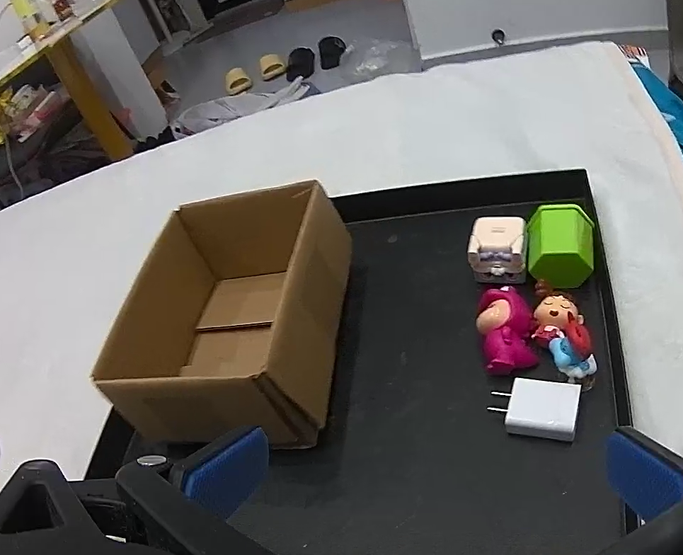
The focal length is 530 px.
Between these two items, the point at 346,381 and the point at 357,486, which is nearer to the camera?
the point at 357,486

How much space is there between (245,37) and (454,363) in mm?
2473

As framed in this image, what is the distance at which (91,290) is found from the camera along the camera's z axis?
619 mm

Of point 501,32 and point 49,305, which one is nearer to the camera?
point 49,305

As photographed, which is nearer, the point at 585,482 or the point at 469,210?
the point at 585,482

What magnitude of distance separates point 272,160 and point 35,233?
49.5 cm

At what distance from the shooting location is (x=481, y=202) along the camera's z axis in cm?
46.2

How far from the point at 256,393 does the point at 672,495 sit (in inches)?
9.87

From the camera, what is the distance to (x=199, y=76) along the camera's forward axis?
222.6 centimetres

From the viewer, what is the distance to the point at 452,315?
397mm

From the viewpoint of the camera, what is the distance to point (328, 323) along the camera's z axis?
1.233ft

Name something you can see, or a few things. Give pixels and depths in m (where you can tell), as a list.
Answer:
- pink doll (502, 335): 0.339 m
- cream toy block (497, 250): 0.378 m
- white charger (545, 410): 0.300 m
- red-and-blue doll (566, 328)
- cardboard box (230, 324): 0.463 m
- green box (560, 246): 0.353 m

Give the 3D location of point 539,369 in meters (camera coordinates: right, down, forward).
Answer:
(0.134, 0.063, 0.338)

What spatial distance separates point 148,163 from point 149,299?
46.1 centimetres

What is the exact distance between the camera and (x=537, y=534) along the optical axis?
0.266 meters

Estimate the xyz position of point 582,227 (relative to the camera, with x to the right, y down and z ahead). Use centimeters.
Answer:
(17.7, -3.9, 36.3)

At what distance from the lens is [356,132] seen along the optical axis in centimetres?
63.1

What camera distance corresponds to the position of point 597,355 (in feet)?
1.079
